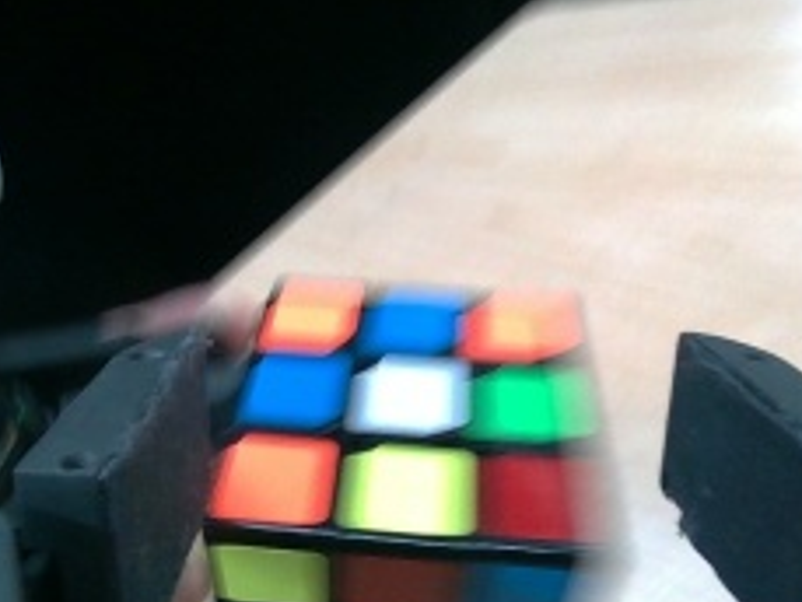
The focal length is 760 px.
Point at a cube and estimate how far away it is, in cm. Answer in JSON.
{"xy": [401, 537], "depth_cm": 10.4}
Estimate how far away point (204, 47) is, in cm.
101.7
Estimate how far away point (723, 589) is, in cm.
21.1
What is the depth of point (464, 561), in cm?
10.5
